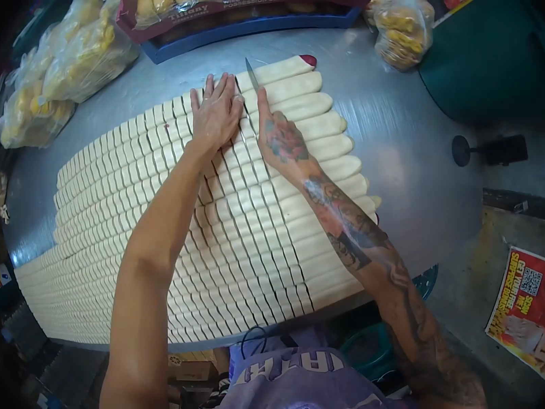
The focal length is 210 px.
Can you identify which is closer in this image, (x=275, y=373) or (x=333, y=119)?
(x=275, y=373)

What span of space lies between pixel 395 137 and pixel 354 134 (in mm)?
131

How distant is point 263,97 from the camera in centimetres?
36.6

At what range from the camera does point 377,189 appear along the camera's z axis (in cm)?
49.6

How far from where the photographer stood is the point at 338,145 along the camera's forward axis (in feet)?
1.46

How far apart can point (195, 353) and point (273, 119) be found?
1830mm

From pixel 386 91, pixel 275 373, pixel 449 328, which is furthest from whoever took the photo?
pixel 449 328

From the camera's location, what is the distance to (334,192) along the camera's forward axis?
317 millimetres

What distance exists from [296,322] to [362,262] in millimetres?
373

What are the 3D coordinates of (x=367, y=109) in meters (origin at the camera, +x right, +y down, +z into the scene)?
(0.242, -0.249, 0.464)

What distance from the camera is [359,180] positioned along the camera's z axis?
0.47 m

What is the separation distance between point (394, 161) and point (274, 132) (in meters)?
0.36

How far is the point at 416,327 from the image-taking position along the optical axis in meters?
0.19

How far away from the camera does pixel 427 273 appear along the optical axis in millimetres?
878

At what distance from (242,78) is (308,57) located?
0.554ft

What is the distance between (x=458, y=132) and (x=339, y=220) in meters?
0.63

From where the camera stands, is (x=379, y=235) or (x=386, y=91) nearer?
(x=379, y=235)

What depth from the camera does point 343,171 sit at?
458mm

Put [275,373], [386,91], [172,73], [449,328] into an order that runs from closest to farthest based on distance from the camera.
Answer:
[275,373] → [172,73] → [386,91] → [449,328]

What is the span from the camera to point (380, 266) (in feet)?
0.90

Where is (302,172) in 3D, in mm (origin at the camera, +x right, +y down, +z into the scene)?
(47, -50, 325)

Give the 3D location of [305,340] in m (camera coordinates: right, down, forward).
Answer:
(0.087, 0.378, 0.490)

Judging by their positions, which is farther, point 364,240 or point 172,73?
point 172,73
